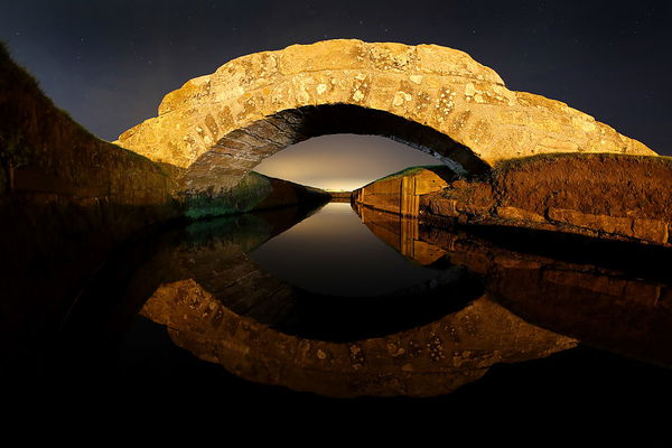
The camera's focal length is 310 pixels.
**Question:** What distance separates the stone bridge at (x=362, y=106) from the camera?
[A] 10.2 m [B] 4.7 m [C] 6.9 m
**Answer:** [B] 4.7 m

